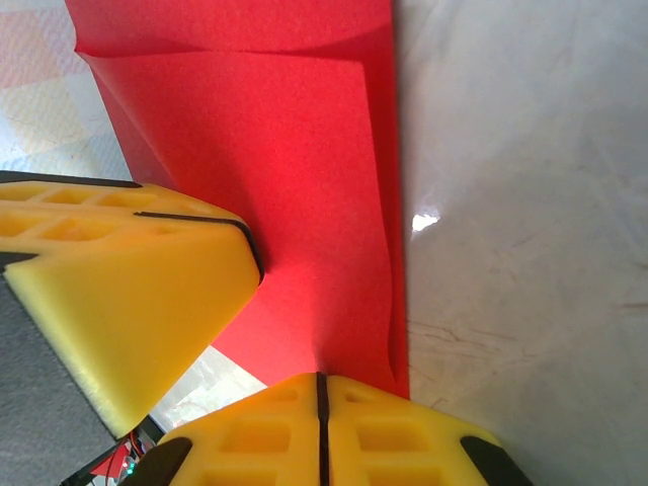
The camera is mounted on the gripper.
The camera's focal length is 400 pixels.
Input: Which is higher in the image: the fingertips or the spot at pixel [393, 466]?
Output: the fingertips
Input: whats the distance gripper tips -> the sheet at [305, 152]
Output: 5.9 cm
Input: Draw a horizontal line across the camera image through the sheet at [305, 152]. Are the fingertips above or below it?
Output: below
